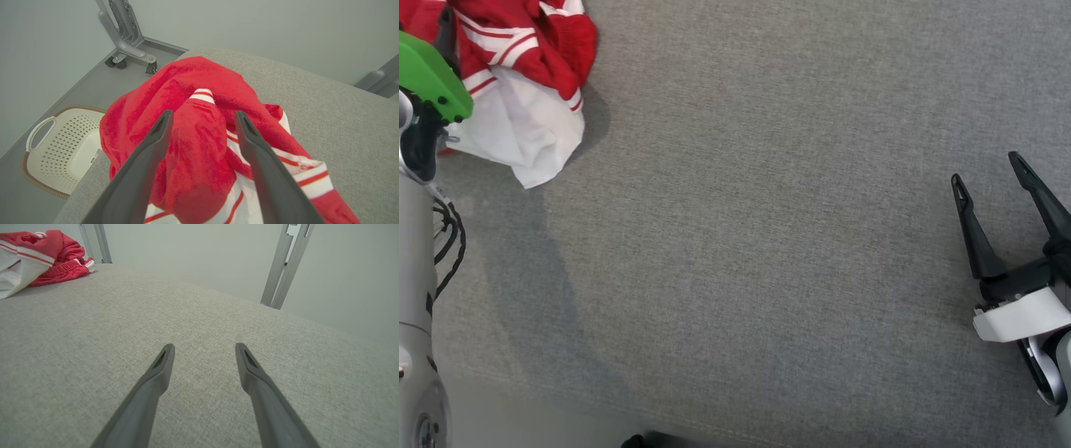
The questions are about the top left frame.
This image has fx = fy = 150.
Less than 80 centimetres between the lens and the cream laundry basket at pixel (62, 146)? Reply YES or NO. YES
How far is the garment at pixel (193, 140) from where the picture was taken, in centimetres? 10
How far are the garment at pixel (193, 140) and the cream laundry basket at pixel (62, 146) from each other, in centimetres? 61
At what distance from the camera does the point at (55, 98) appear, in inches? 23
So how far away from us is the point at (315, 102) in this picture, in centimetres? 22
